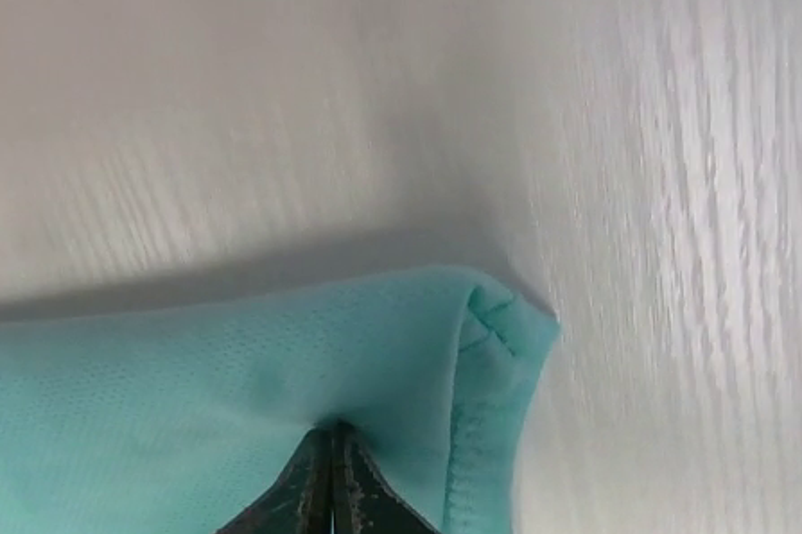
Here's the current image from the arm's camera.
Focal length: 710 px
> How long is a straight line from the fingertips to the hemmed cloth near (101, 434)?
The gap is 5.2 centimeters.
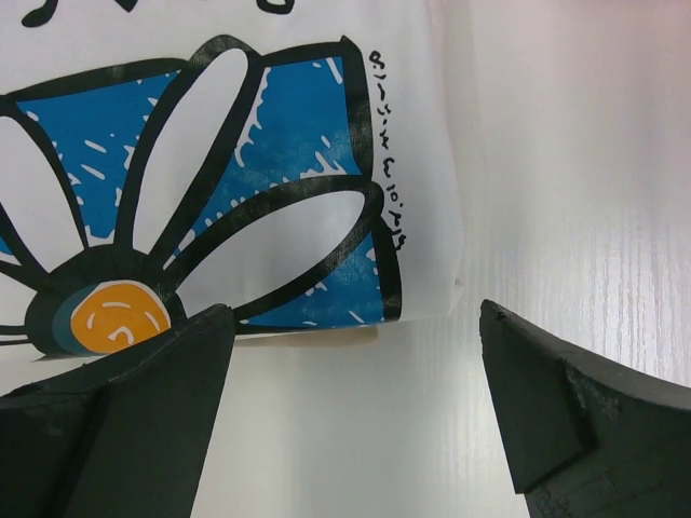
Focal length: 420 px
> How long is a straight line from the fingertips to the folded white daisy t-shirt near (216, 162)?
The gap is 7.6 centimeters.
